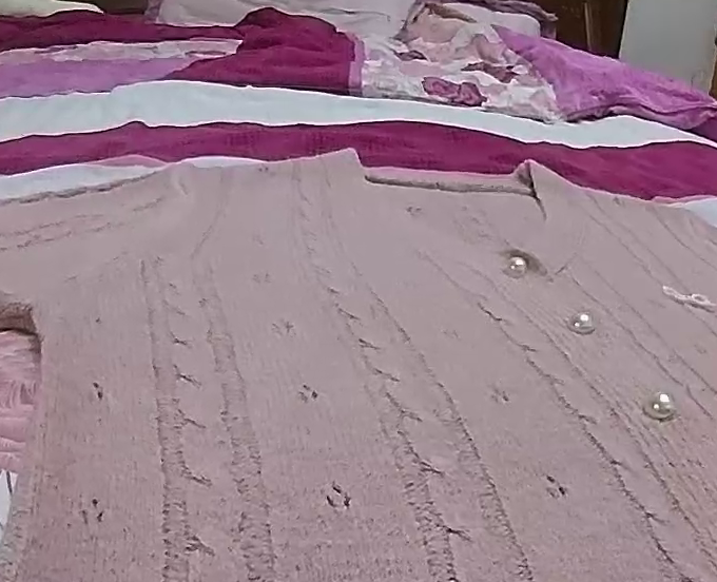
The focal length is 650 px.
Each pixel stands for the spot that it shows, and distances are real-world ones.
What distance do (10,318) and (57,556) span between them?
13.7 centimetres

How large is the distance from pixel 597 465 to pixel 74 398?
0.176 meters

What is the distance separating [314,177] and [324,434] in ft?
0.907

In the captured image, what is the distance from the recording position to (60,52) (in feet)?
4.303

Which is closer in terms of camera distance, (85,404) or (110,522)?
(110,522)

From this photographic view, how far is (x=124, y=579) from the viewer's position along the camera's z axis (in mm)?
138

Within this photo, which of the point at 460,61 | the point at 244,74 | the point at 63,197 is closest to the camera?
the point at 63,197

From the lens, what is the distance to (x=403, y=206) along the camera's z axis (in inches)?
16.93

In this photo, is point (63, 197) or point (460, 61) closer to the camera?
point (63, 197)

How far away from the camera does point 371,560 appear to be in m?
0.156

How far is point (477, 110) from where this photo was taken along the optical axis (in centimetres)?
81.9

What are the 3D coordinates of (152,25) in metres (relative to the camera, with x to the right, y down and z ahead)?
(-0.501, -0.719, 1.548)

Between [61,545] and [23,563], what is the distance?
0.037 feet

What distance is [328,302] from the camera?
0.284m

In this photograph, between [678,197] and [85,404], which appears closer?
[85,404]

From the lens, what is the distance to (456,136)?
63.2 centimetres

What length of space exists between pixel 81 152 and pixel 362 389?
0.388m

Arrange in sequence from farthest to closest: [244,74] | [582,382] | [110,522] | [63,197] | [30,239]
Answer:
1. [244,74]
2. [63,197]
3. [30,239]
4. [582,382]
5. [110,522]

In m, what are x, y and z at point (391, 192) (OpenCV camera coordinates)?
(0.024, -0.069, 0.451)

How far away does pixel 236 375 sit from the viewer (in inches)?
8.73

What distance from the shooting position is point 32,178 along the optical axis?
1.399 feet

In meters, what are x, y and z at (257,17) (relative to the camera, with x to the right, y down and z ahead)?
(-0.227, -0.709, 1.545)

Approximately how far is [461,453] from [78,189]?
31.0 centimetres
